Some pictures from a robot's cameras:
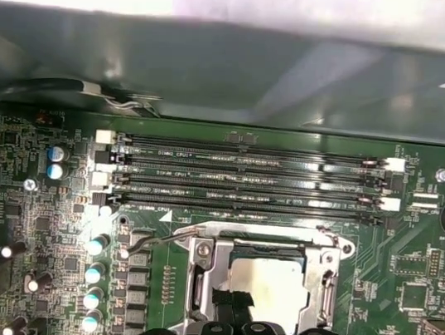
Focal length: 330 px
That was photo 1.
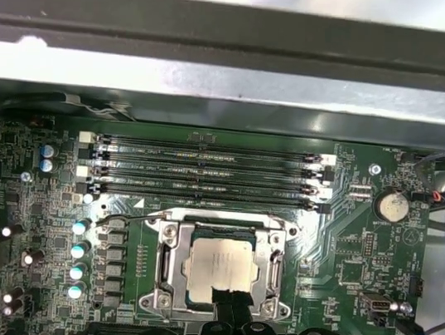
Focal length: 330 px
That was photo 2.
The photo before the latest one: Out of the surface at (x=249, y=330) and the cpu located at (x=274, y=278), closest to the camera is the surface at (x=249, y=330).
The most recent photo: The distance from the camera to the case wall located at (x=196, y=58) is 6.4 cm.
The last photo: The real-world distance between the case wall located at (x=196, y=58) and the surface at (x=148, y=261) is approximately 17.8 cm.
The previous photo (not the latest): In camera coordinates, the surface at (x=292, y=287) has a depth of 18.0 cm.
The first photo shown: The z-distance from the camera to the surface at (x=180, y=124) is 17.8 cm.
